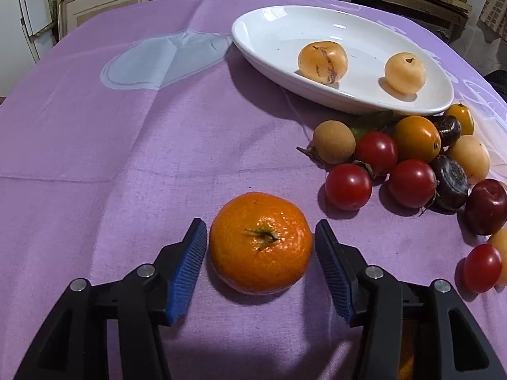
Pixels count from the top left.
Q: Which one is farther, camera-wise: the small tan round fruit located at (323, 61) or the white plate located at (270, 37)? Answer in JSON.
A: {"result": "white plate"}
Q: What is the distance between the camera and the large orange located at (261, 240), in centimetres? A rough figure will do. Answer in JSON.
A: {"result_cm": 9}
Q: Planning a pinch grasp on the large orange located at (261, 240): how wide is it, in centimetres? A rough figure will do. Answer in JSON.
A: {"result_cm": 4}
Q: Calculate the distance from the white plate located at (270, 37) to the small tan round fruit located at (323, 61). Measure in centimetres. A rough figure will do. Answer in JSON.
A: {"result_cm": 12}
